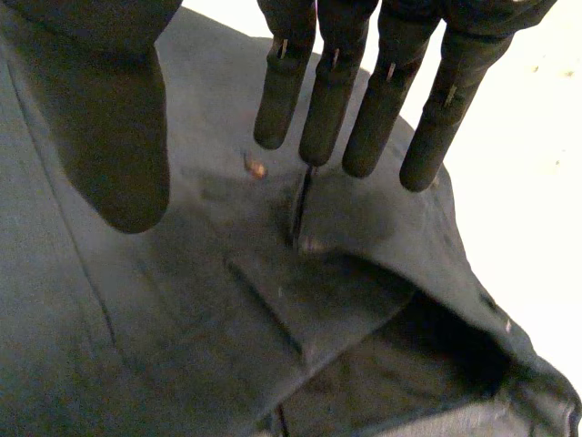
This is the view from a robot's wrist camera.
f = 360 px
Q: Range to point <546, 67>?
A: Around 51.5 cm
